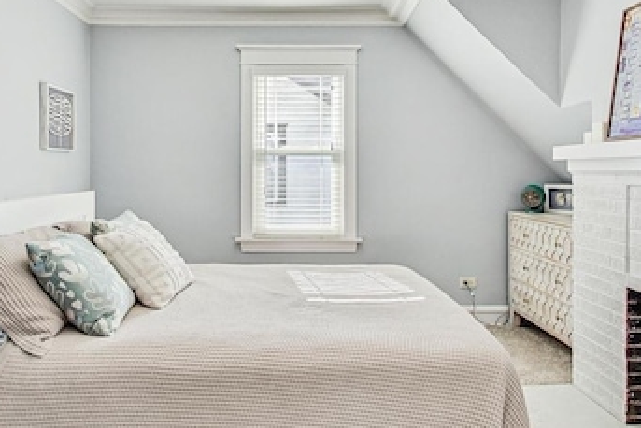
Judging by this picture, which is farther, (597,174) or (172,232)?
(172,232)

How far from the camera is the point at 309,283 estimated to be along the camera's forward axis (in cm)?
293

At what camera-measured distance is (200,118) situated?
4.57 meters

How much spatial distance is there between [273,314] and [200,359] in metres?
0.47

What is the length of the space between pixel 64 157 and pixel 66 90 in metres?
0.46

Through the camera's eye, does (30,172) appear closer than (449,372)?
No

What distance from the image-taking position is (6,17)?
122 inches

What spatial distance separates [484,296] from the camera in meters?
4.71

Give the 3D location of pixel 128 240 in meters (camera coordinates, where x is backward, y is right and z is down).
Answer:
(-2.56, -0.84, 0.11)

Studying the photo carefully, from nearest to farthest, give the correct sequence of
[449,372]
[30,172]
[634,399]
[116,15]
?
[449,372], [634,399], [30,172], [116,15]

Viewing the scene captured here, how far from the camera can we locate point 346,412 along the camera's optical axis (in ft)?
6.26

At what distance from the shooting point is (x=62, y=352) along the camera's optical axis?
6.28 ft

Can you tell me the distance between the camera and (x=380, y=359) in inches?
76.3

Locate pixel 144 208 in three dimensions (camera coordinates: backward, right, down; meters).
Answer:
(-4.60, -1.37, -0.04)

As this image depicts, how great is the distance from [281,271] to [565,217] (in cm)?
208

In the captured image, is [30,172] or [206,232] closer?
[30,172]

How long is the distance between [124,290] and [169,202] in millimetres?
2364

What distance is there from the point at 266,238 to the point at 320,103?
3.66ft

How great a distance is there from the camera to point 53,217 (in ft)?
10.4

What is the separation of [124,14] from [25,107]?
1399mm

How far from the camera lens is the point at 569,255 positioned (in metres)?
3.73

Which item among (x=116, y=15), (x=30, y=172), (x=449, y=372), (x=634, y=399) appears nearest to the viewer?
(x=449, y=372)

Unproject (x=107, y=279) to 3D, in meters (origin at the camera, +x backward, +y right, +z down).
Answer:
(-2.21, -0.80, 0.24)
